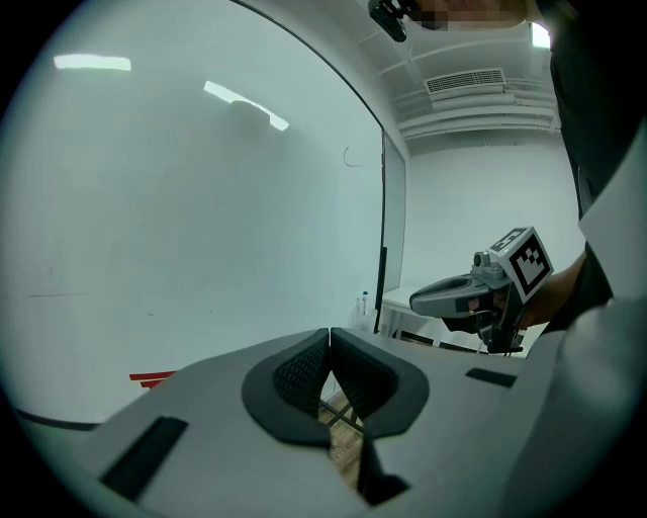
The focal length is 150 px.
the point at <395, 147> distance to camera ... 146 centimeters.
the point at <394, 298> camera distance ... 123 centimeters.
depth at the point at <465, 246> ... 147 centimeters.
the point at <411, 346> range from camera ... 7 centimeters.
